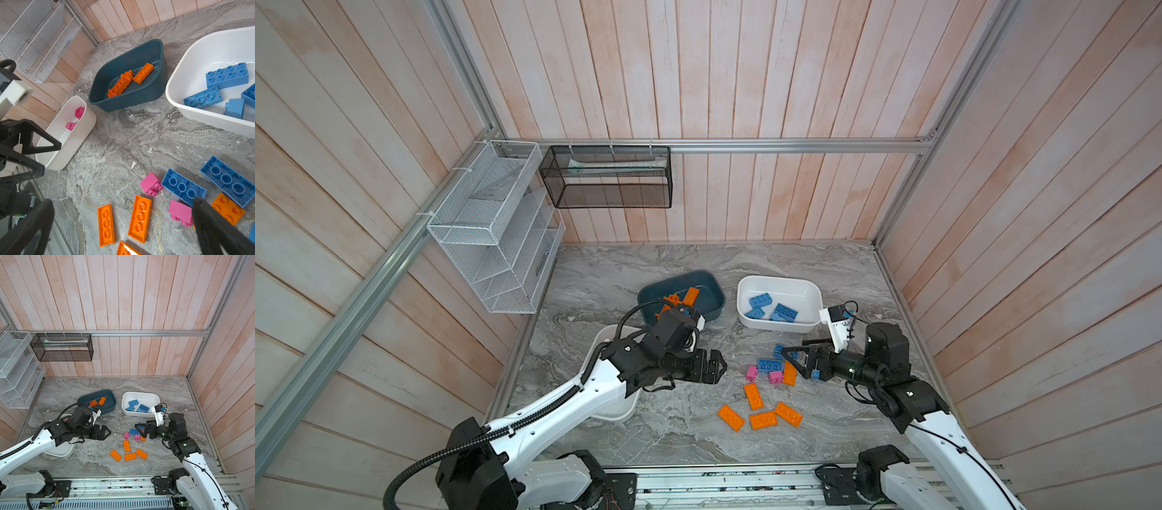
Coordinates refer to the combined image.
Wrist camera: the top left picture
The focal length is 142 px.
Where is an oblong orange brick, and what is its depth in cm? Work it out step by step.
Location: (143, 72)
Edge pixels: (136, 82), (151, 64)
Size in the image = sqrt((151 - 136)^2 + (82 - 64)^2) = 23 px
True size: about 6.8 cm
Depth = focal length * true size / size in the image = 142 * 6.8 / 23 = 42.0 cm
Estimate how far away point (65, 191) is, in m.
0.42
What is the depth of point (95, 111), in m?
0.52
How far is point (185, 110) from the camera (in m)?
0.24
